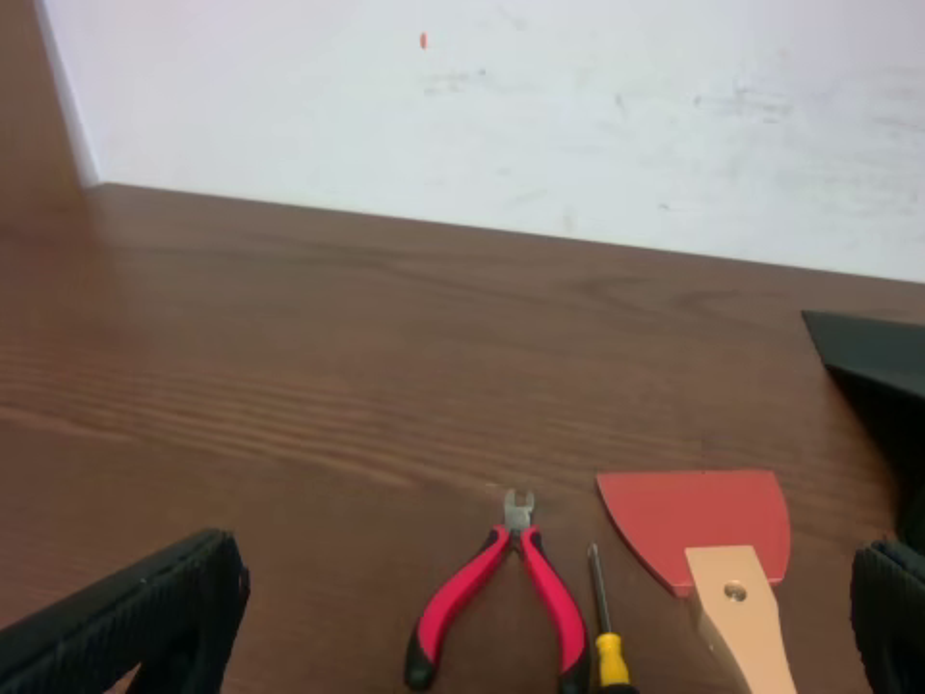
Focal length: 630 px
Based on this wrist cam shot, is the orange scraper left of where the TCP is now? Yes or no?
no
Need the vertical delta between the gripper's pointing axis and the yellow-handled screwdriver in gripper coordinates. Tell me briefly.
Looks like 14.6 cm down.
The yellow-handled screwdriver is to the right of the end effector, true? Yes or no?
yes
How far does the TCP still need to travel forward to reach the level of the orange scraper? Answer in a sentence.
That'd be 16.5 cm.
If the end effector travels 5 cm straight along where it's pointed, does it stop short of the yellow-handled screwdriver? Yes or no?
yes
